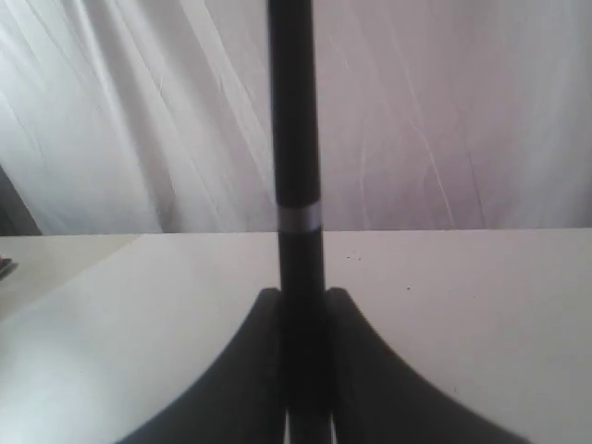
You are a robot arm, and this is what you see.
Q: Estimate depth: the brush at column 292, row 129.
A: Approx. 9.1 cm.
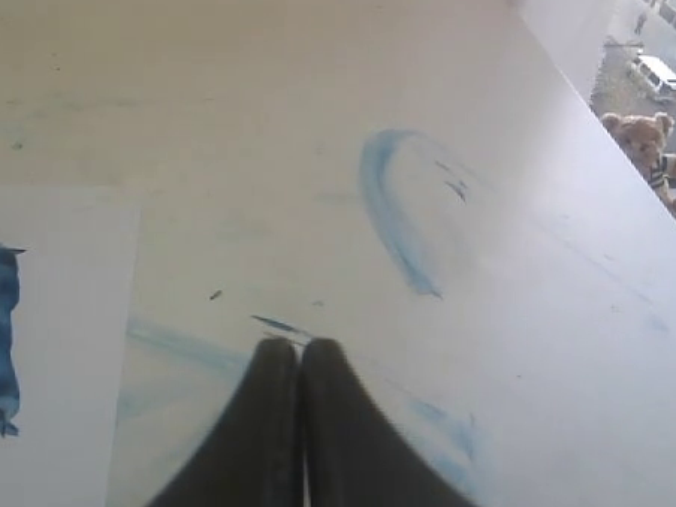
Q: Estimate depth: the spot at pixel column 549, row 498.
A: Approx. 29.0 cm.
